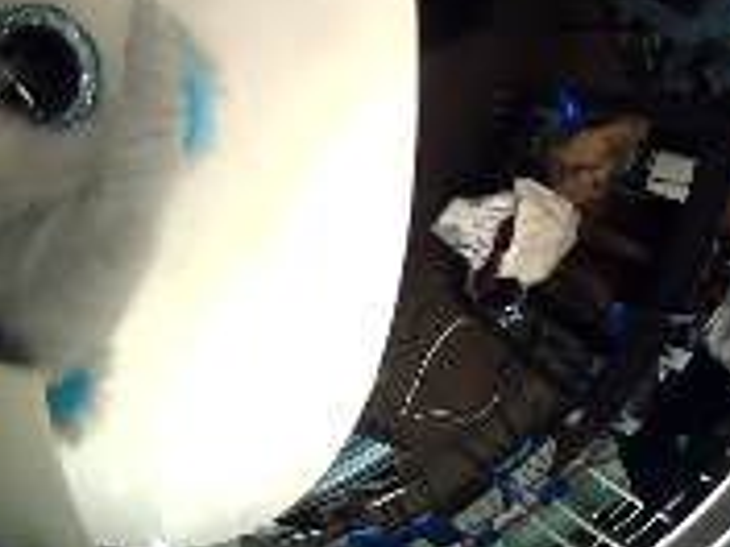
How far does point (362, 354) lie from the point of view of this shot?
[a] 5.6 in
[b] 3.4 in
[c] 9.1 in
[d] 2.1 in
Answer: [a]
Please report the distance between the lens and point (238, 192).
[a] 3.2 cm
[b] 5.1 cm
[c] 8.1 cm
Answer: [c]
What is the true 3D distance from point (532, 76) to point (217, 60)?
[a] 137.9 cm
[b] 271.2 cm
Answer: [a]
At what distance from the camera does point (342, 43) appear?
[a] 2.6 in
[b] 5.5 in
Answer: [a]
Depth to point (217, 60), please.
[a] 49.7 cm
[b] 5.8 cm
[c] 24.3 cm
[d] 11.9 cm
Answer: [b]
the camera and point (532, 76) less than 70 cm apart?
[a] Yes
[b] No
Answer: [b]
